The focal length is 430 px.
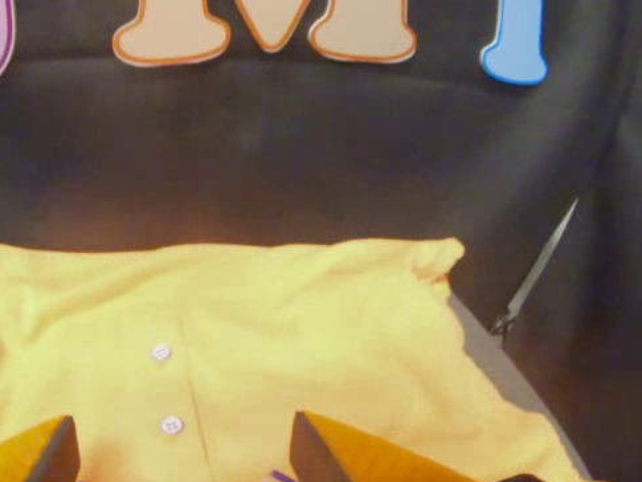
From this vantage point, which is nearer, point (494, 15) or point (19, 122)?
point (19, 122)

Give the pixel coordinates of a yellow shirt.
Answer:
(178, 352)

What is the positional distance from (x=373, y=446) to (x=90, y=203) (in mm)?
482

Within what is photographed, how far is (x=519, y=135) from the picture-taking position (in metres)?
0.696

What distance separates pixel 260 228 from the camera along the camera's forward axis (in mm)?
601

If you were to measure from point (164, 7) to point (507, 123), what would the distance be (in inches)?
22.21

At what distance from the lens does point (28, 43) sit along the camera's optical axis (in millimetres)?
336

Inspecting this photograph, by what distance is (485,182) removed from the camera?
2.370 ft

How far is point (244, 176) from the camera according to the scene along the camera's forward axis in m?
0.540

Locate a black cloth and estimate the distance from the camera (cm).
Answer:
(178, 141), 47.7 cm

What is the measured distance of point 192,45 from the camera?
411 millimetres

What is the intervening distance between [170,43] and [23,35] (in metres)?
0.162

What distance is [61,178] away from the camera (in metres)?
0.443

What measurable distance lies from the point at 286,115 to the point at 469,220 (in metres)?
0.420

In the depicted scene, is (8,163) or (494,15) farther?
(494,15)

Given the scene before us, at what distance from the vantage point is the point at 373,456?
0.121 meters

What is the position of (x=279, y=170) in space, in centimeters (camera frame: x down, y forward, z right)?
(-10.5, 55.4, -5.0)

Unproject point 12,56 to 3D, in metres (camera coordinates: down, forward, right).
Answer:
(-0.237, 0.337, -0.308)

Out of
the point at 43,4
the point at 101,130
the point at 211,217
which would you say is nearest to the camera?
the point at 43,4
